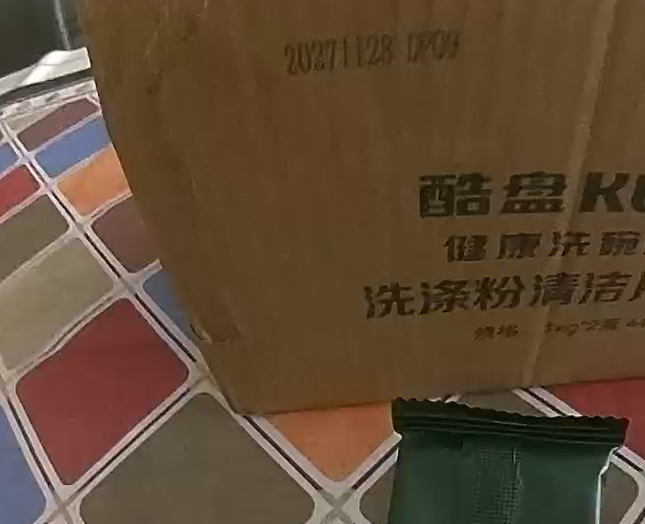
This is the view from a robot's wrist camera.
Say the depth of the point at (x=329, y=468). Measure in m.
Looks like 0.181 metres.

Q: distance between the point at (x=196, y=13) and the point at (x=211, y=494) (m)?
The distance is about 0.144 metres.

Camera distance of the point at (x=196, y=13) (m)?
That's 0.103 metres.

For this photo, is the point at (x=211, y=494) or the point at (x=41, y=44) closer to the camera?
The nearer one is the point at (x=211, y=494).

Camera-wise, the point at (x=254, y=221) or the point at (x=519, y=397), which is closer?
Going with the point at (x=254, y=221).

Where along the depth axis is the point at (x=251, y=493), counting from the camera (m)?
It's about 0.179 metres away.

